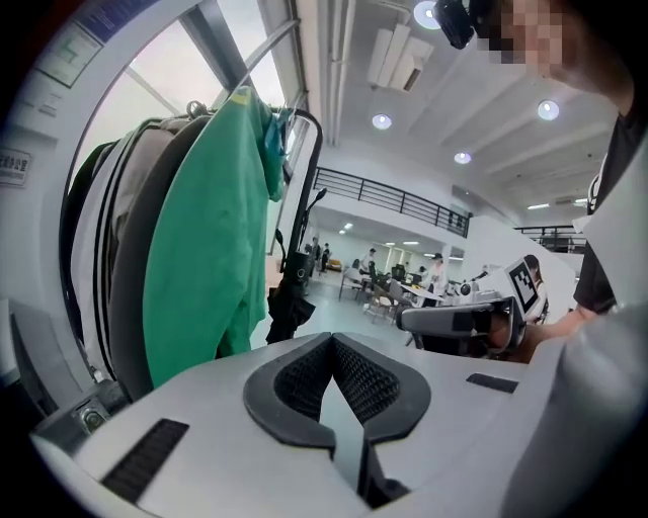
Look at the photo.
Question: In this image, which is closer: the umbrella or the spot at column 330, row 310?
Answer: the umbrella

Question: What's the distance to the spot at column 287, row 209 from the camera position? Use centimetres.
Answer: 351 centimeters

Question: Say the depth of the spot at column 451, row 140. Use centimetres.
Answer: 367 centimeters

